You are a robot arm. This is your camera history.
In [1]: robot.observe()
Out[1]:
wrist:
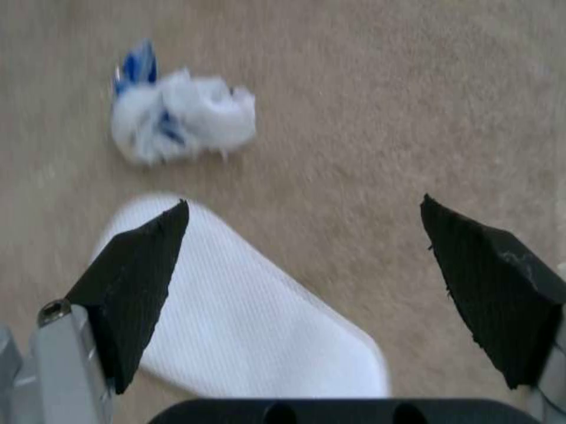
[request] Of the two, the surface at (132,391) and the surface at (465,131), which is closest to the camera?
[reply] The surface at (132,391) is closest.
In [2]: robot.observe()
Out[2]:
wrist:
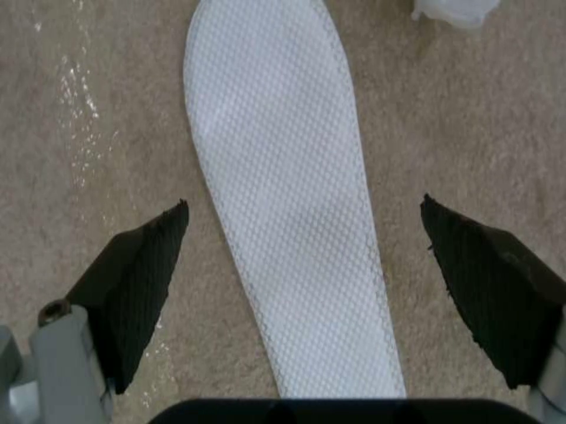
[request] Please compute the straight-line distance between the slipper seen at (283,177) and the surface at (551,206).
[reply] Approximately 19.2 centimetres.
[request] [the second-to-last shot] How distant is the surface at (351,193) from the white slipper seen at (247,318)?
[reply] Roughly 15.6 centimetres in a straight line.
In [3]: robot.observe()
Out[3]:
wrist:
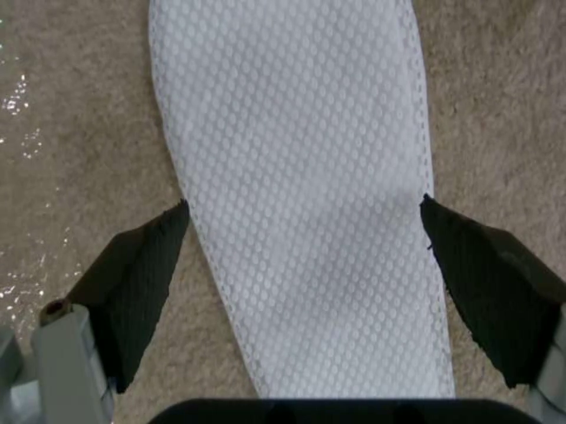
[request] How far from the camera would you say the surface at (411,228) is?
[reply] It's 13.6 centimetres away.
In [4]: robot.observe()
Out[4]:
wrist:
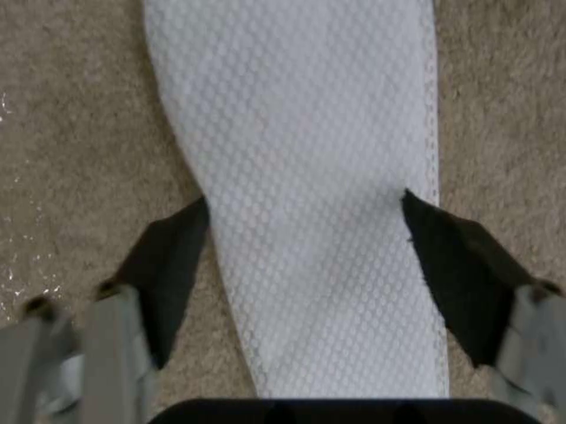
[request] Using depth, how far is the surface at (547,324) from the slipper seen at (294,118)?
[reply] Around 9.7 centimetres.
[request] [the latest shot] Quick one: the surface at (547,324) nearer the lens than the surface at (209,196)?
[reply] yes
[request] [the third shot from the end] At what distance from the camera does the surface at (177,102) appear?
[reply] About 20.7 centimetres from the camera.
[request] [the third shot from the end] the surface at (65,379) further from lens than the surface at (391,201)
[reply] no
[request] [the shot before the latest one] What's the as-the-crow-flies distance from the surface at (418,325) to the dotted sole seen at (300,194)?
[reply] Close to 7.6 centimetres.
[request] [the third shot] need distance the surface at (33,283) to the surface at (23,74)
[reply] Around 7.0 centimetres, point to point.
